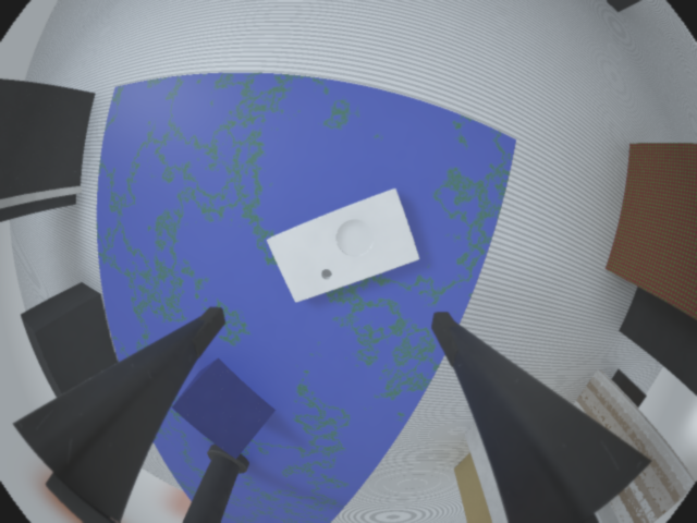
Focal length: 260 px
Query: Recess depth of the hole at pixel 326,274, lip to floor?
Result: 7 mm.
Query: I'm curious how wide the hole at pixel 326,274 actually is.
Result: 11 mm.
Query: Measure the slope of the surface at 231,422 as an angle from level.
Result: 54 degrees.
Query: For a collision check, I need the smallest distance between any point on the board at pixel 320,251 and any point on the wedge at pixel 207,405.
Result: 158 mm.
